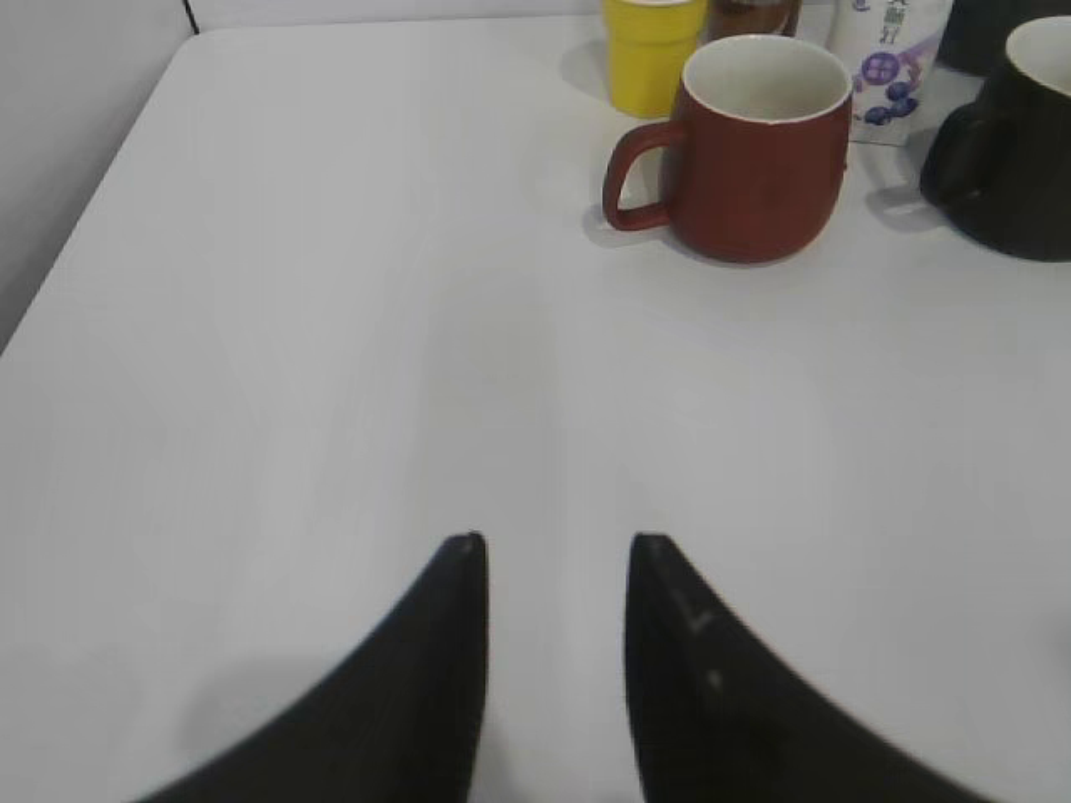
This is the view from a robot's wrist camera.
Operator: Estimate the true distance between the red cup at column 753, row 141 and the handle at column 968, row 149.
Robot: 4.2 in
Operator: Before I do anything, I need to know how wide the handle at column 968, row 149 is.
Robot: 1.3 in
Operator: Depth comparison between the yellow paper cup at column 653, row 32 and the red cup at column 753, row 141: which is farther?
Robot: the yellow paper cup
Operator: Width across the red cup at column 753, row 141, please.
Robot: 3.4 in
